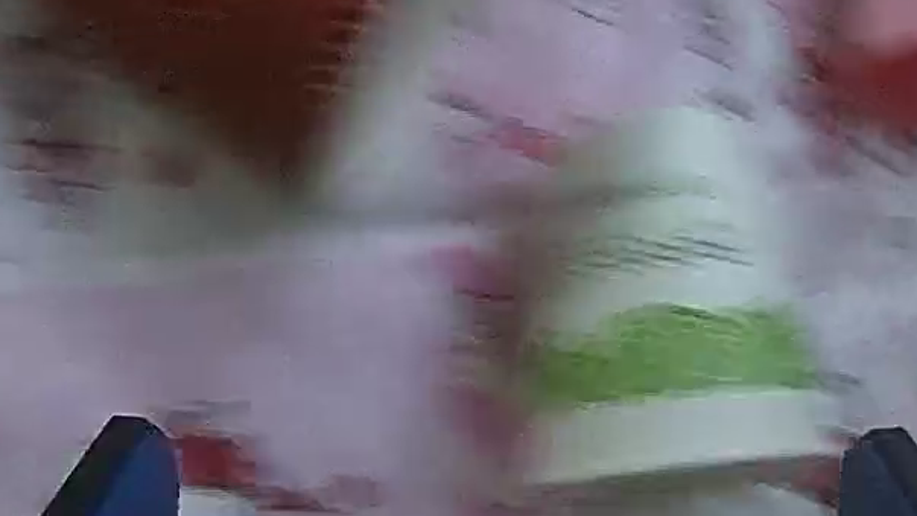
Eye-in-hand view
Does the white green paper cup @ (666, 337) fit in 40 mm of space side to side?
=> nope
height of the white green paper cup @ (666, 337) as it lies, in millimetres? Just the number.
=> 59
